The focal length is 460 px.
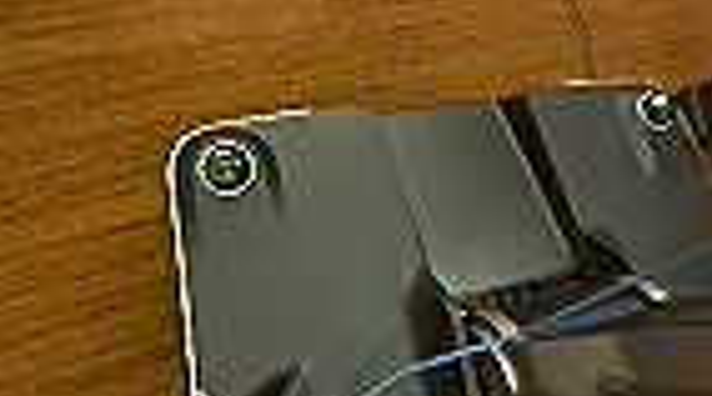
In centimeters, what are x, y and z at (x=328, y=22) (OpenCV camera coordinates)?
(-4.4, -28.3, 73.1)

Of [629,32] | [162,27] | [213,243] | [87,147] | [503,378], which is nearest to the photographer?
[503,378]

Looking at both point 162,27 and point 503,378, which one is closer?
point 503,378

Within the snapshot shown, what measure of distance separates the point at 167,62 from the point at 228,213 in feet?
0.882

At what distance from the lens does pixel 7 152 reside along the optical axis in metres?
0.591

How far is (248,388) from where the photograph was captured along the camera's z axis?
0.395 meters

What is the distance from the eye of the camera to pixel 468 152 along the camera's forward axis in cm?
54.9

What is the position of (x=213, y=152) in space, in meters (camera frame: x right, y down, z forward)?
(-0.139, -0.044, 0.452)

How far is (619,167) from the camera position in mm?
549

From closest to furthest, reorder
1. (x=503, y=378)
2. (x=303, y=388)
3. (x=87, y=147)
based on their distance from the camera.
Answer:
(x=303, y=388) < (x=503, y=378) < (x=87, y=147)

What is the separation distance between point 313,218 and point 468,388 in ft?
0.683

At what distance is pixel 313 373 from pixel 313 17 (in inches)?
22.42

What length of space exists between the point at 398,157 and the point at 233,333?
0.260 meters

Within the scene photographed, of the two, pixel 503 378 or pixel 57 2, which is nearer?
pixel 503 378

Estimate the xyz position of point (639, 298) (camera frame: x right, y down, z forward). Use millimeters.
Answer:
(213, 75, 333)

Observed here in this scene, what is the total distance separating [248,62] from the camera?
23.62 inches

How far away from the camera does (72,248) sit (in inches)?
18.80

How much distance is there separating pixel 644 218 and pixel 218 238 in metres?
0.485

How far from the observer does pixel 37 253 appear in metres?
0.506

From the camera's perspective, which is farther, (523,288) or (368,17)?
(368,17)

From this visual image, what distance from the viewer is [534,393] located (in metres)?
0.337

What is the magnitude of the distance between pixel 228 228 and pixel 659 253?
487 millimetres

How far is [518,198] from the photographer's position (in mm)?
533
